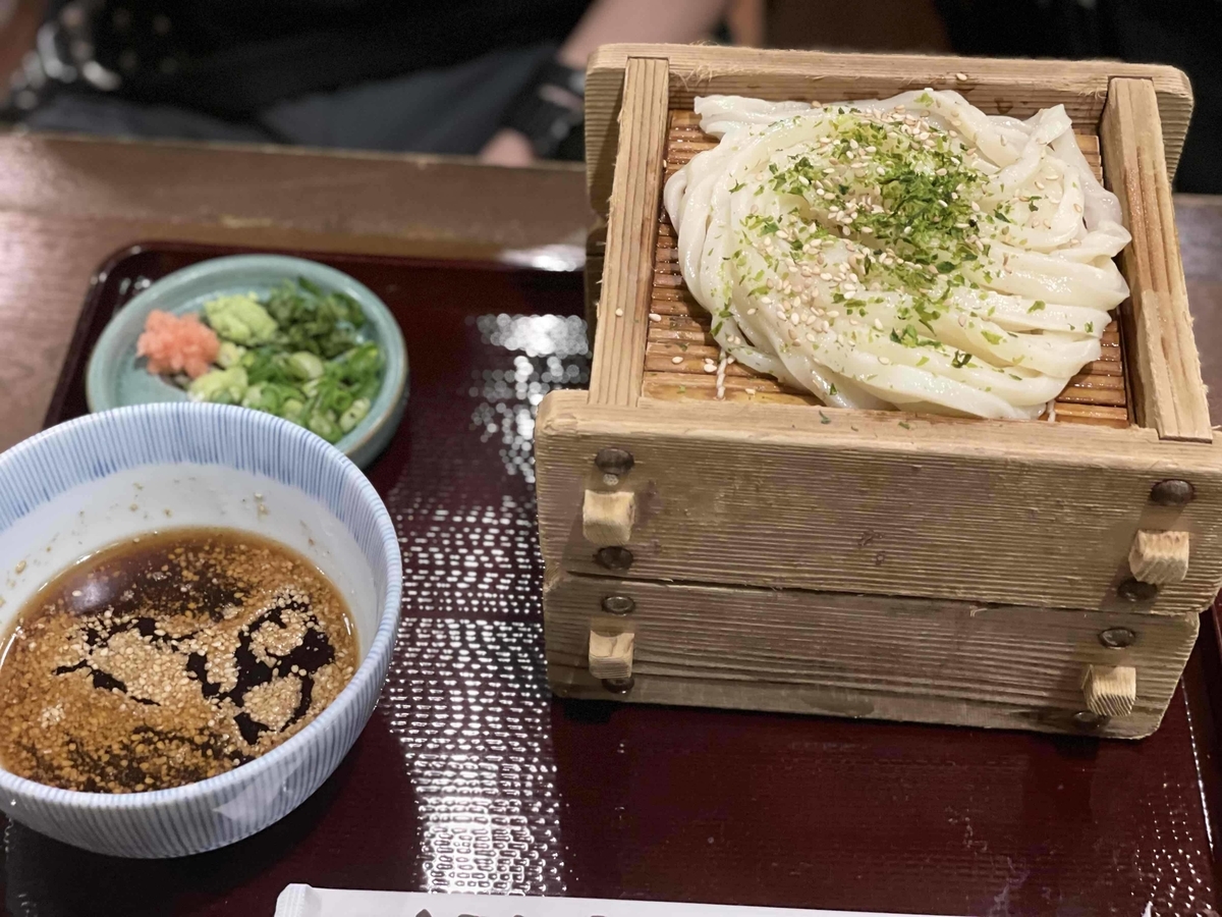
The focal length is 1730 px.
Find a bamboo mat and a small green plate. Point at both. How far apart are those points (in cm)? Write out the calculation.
Bamboo mat: at (744, 383), depth ≈ 46.5 cm
Small green plate: at (230, 279), depth ≈ 61.8 cm
Offset in the image plane ≈ 17.8 cm
Depth offset = 61.8 - 46.5 = 15.3 cm
Total distance = sqrt(offset in the image plane^2 + depth offset^2) = sqrt(17.8^2 + 15.3^2) = 23.5 cm
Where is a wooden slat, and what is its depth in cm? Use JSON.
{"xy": [862, 652], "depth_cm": 50.0}
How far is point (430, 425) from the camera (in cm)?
59.9
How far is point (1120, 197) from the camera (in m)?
0.489
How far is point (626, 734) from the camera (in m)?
0.521
